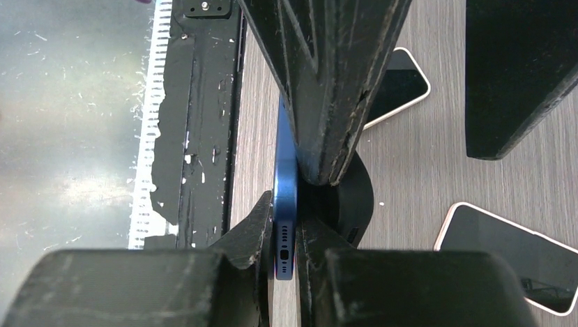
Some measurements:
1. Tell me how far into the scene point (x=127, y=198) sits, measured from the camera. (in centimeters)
41.1 cm.
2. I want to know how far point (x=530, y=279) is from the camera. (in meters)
0.333 m.
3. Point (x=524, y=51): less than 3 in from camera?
No.
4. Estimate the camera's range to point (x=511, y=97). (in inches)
4.0 in.
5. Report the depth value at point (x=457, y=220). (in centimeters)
35.2 cm.
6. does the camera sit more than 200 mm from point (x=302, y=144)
No.
